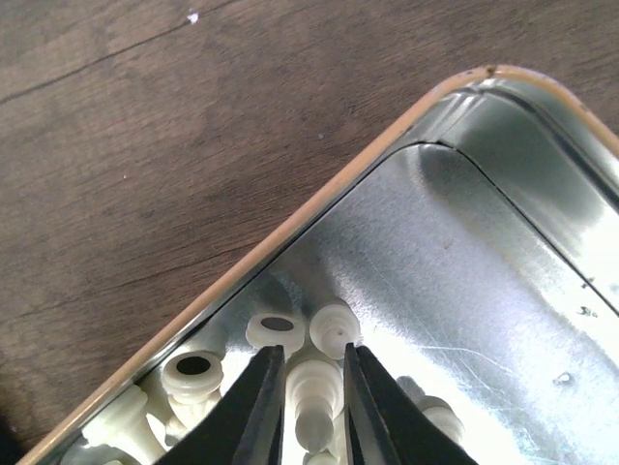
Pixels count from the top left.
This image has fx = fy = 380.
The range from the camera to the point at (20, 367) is 13.3 cm.
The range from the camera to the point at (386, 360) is 12.2 cm.
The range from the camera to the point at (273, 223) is 13.1 cm.
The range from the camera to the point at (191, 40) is 13.6 cm.
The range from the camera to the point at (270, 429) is 8.2 cm.
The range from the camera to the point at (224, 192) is 13.2 cm.
